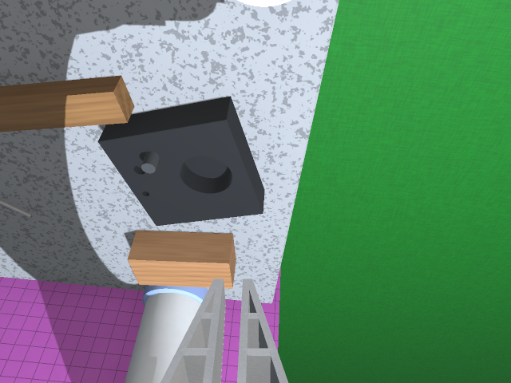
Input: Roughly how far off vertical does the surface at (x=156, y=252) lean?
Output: 0 deg
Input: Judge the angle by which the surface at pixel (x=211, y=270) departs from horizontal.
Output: 0 deg
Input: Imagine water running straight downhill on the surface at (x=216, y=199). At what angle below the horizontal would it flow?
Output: 0 deg
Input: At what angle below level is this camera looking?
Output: 42 deg
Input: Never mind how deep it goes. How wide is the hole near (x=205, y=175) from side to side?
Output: 2 in
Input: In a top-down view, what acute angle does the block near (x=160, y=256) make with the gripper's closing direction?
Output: 1 deg
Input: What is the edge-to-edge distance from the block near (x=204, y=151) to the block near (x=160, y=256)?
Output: 2 in
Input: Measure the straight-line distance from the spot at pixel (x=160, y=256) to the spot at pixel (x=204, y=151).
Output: 7 in
